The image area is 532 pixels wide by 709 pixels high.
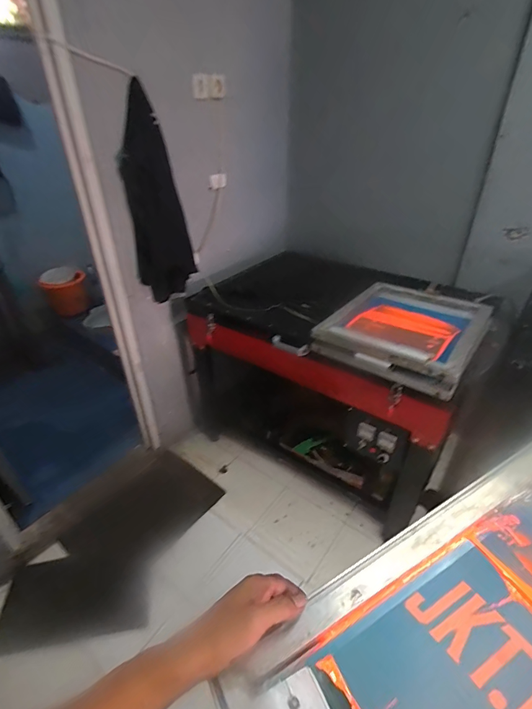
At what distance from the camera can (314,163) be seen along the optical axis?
1.69m

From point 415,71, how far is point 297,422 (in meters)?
1.52

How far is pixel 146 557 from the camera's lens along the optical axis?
4.748 ft

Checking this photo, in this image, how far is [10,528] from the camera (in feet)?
4.37

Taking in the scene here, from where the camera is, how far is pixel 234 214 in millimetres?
1693

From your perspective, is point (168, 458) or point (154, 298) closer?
point (154, 298)

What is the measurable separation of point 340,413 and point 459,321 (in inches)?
27.85

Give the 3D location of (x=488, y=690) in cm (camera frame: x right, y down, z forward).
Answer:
(21.2, 32.0, 35.2)

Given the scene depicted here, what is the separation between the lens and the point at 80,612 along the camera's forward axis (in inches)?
51.60

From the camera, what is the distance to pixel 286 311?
1448 mm

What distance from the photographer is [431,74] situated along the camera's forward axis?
1.38 m

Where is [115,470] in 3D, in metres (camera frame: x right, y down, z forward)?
(-0.699, 0.538, 1.721)

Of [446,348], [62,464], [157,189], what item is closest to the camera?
[446,348]

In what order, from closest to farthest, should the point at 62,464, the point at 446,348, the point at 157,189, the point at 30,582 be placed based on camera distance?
the point at 446,348, the point at 157,189, the point at 30,582, the point at 62,464

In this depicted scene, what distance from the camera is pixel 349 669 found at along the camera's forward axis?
0.37 metres

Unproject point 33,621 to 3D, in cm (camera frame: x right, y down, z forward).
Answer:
(-79.7, 91.6, 126.7)

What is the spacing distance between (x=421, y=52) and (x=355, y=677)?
5.918ft

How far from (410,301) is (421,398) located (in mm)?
437

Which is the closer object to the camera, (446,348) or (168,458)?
(446,348)

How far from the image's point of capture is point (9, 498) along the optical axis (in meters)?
1.52

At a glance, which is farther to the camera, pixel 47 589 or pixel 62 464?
pixel 62 464

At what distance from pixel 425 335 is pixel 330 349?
0.29m

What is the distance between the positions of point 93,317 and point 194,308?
47.06 inches
